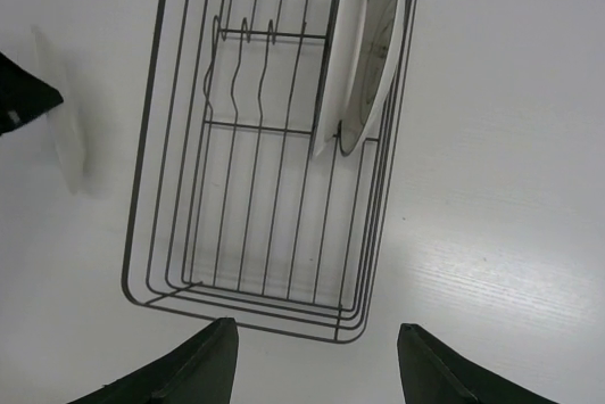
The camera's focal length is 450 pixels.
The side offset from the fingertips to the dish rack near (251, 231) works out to 7.8 centimeters left.
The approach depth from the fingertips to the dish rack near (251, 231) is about 30.0 centimeters.
